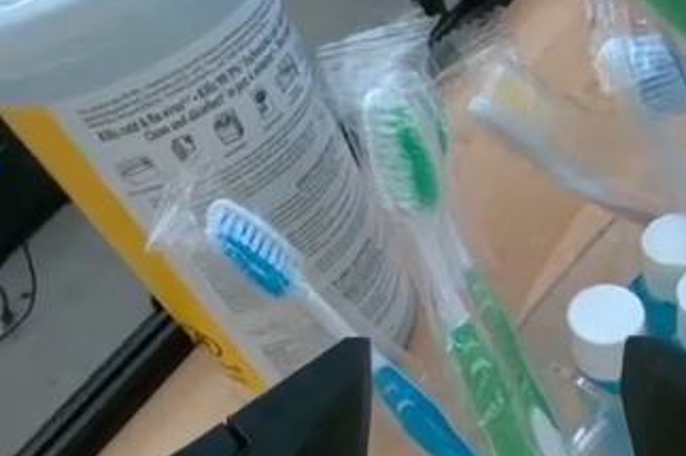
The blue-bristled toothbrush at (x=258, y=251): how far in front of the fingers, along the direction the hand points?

Still 0.063m.

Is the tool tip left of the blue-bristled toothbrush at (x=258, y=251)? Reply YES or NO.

NO

